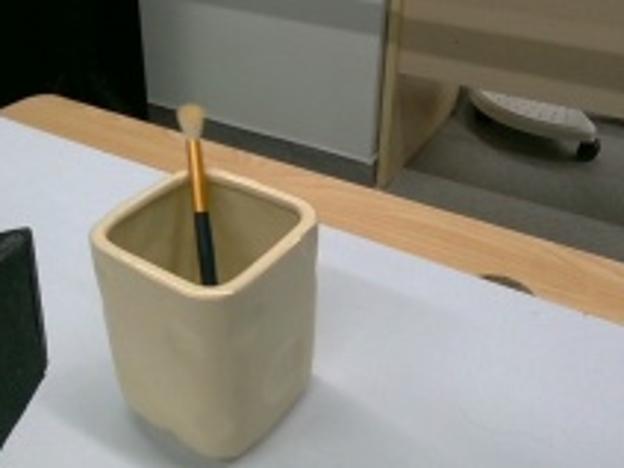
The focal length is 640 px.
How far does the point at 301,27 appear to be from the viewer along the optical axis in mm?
1552

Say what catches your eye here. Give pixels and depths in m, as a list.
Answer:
- brush [195,192]: 0.294 m

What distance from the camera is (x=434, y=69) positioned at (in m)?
1.477

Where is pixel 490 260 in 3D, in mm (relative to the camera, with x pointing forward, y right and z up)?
(467, 128, -19)

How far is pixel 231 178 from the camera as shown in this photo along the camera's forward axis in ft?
1.005

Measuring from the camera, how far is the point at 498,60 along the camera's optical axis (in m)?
1.394

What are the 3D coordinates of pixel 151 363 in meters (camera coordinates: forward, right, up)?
(0.278, -0.070, -0.056)

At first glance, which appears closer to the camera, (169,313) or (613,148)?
(169,313)

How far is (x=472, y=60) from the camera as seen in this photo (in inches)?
55.99

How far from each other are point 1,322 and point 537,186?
1780 mm

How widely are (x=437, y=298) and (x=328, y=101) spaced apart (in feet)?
4.193

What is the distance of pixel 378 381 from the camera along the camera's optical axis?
34.5 centimetres

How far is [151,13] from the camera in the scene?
1769 millimetres

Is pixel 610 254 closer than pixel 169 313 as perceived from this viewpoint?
No

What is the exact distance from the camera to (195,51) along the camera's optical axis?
1.754 m

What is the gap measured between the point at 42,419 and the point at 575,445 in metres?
0.261

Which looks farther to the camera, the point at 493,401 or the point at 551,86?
the point at 551,86

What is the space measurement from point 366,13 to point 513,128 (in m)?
0.640
